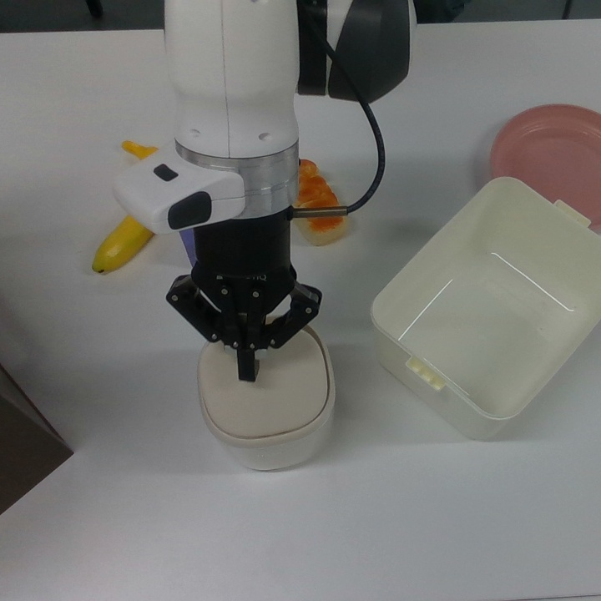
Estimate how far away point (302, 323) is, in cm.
61.3
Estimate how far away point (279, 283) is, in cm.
59.4
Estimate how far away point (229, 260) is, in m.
0.55
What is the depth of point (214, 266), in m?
0.56
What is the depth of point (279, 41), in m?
0.47
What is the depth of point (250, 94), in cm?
47.6
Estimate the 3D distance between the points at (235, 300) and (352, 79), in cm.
19.8
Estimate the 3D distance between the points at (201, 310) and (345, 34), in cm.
25.0
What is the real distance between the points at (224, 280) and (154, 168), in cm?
11.5
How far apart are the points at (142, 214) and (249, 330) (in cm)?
15.8
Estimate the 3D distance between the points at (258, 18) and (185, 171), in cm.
11.4
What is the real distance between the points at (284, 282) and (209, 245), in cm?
7.0
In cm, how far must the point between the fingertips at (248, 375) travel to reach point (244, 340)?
3.9
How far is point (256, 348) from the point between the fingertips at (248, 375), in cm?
4.5
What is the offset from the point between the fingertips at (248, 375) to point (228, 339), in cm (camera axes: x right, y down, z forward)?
-1.1, -3.4, -3.8
